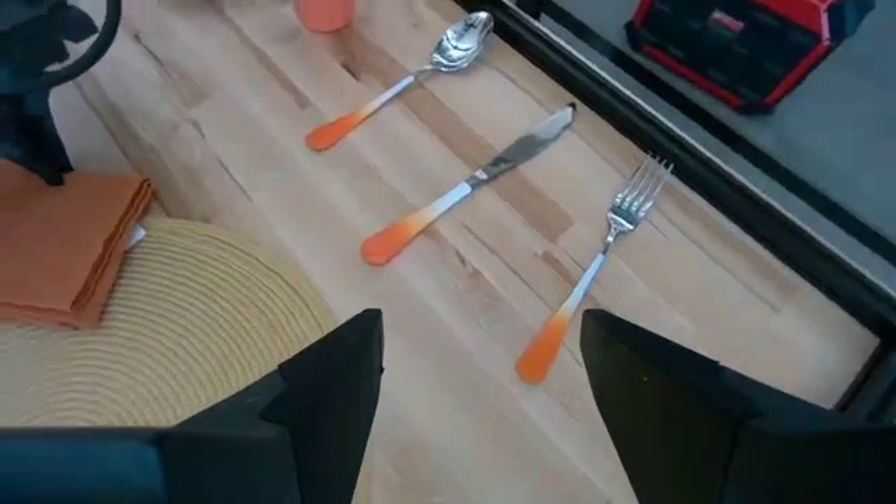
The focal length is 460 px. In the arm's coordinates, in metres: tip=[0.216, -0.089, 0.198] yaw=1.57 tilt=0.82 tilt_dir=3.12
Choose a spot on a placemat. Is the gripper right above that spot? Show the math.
Placemat: at (168, 329)
Spot straight below the gripper: (456, 427)
Offset right in the image ~ -0.199 m
Offset up in the image ~ 0.061 m
Image right, in the arm's axes = (cos(yaw), sin(yaw)) = (cos(1.57), sin(1.57)) = (0.001, 1.000)
Image up, in the arm's axes = (-sin(yaw), cos(yaw)) = (-1.000, 0.001)
Move = offset right * image right + offset up * image up = -0.199 * (0.001, 1.000) + 0.061 * (-1.000, 0.001) = (-0.061, -0.199) m
Target = tip + move = (0.216, -0.089) + (-0.061, -0.199) = (0.155, -0.288) m
Length of the move = sqrt((-0.061)**2 + (-0.199)**2) = 0.208 m
Lined up (within 0.02 m)? 0.208 >= 0.02, so no
